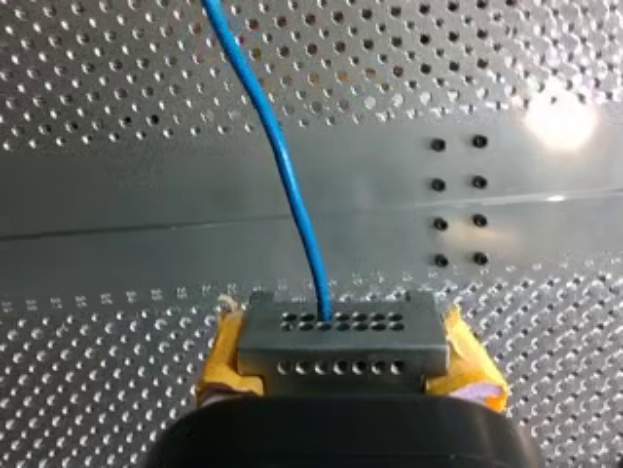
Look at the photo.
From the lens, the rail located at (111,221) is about 45.7 cm away.
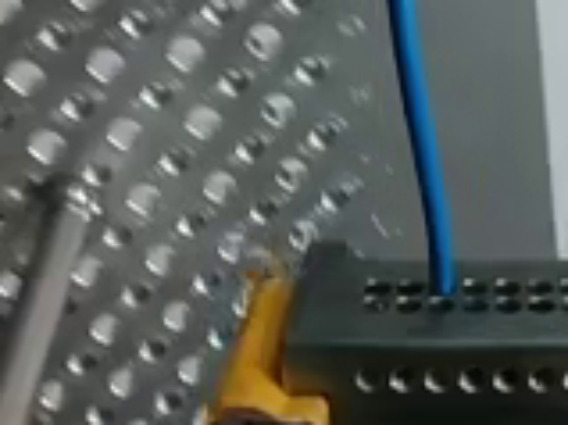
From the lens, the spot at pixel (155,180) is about 29.8 cm away.
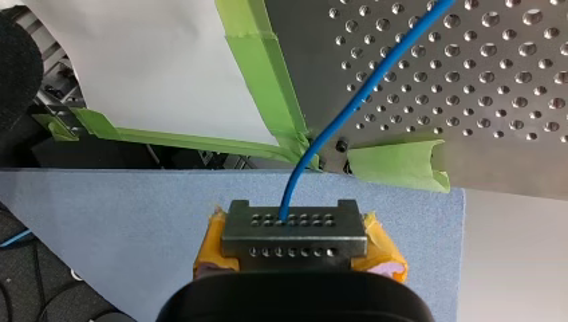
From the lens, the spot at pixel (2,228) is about 64.4 cm away.
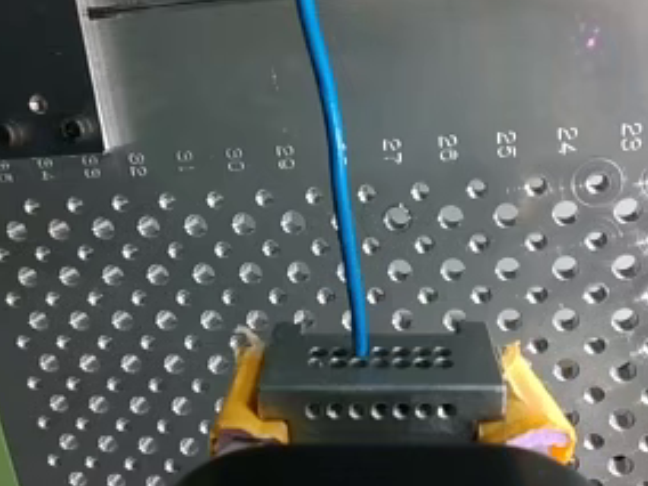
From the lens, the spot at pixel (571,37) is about 22.0 cm away.
